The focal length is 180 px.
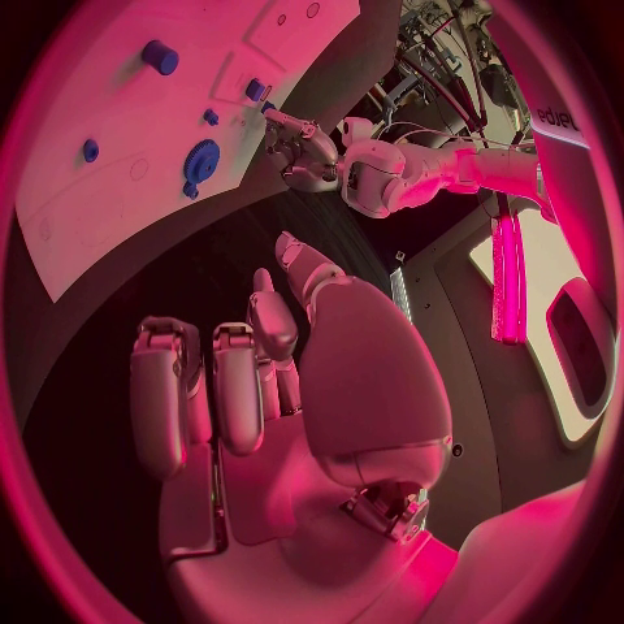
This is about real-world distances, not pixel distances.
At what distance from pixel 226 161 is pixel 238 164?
0.143ft

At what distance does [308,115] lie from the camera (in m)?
0.34

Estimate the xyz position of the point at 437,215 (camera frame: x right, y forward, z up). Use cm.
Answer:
(205.3, 214.7, 121.2)

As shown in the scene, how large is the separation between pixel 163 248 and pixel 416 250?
321.4cm

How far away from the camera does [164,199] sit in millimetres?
190

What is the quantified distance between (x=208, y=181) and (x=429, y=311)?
7.565 ft

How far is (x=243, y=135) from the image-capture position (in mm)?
244

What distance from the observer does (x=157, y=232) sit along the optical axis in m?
0.22

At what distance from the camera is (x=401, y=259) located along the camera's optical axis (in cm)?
271.7

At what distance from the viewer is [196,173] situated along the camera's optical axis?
19.8cm

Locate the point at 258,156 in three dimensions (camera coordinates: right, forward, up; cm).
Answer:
(-11.6, 34.1, 29.1)

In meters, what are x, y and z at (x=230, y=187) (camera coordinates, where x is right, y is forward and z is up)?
(-0.179, 0.347, 0.231)

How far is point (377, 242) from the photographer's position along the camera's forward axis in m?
2.67

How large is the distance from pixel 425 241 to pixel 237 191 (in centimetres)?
303.0

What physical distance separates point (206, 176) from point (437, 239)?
320.9cm

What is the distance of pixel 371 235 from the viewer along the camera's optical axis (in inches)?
103.70

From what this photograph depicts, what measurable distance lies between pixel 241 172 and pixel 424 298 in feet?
7.79

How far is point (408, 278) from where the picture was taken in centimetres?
245.8
